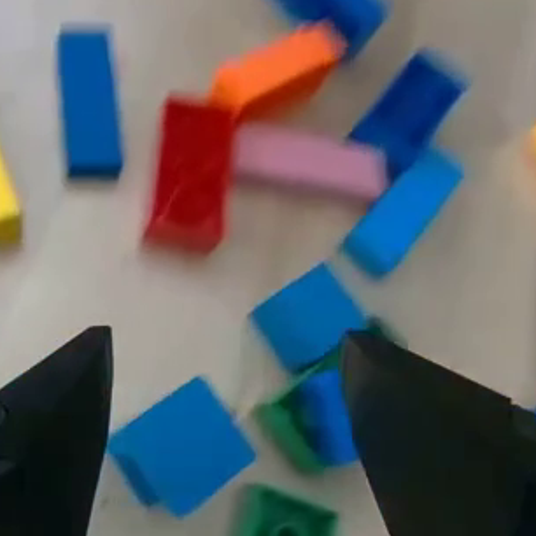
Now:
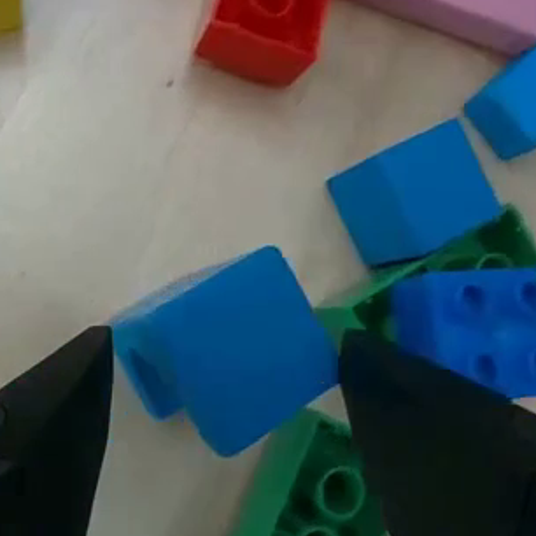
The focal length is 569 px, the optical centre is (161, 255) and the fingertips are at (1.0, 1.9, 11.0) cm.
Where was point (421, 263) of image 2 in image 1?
[320, 365]
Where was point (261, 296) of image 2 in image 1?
[199, 404]
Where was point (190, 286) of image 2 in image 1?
[150, 406]
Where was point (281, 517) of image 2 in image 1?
out of view
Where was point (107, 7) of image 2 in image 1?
[78, 213]
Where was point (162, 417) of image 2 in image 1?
[148, 505]
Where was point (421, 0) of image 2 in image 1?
[292, 182]
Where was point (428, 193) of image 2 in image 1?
[314, 316]
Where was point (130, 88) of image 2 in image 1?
[99, 268]
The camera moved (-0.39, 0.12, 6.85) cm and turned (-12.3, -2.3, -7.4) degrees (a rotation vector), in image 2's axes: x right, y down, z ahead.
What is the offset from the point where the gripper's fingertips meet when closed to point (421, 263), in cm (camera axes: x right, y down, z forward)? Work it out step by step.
In image 1: (320, 365)
Lens distortion: small
With the camera's turn undone = (320, 365) rotated by (12.3, 2.3, 7.4) degrees = (334, 263)
Disparity in x = 334 - 421 = -87 px
Pixels from centre = 334 - 161 = 173 px
Depth = (focal length × move right - pixels from centre × move ahead) / disparity = (569 × (-0.39) - 173 × 6.85) / (-87) = (-221.91 - 1185.05) / (-87) = -1406.96 / (-87) = 16.2 cm
Right of the camera = (x - centre x) × depth / focal length = (421 - 161) × 16.2 / 569 = 7.4 cm
Down from the camera = (y - centre y) × depth / focal length = (263 - 255) × 16.2 / 569 = 0.2 cm
Offset = (right, down, depth) - fingertips = (7.4, 0.2, 16.2) - (1.0, 1.9, 11.0) = (6.4, -1.7, 5.2) cm
Between the fingers? no
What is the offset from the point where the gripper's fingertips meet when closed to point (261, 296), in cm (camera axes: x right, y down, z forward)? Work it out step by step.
In image 1: (199, 404)
Lens distortion: small
With the camera's turn undone = (199, 404) rotated by (12.3, 2.3, 7.4) degrees = (209, 284)
Disparity in x = 209 - 261 = -52 px
Pixels from centre = 209 - 161 = 48 px
Depth = (focal length × move right - pixels from centre × move ahead) / disparity = (569 × (-0.39) - 48 × 6.85) / (-52) = (-221.91 - 328.8) / (-52) = -550.71 / (-52) = 10.6 cm
Right of the camera = (x - centre x) × depth / focal length = (261 - 161) × 10.6 / 569 = 1.9 cm
Down from the camera = (y - centre y) × depth / focal length = (296 - 255) × 10.6 / 569 = 0.8 cm
Offset = (right, down, depth) - fingertips = (1.9, 0.8, 10.6) - (1.0, 1.9, 11.0) = (0.9, -1.1, -0.4) cm
Between the fingers? maybe
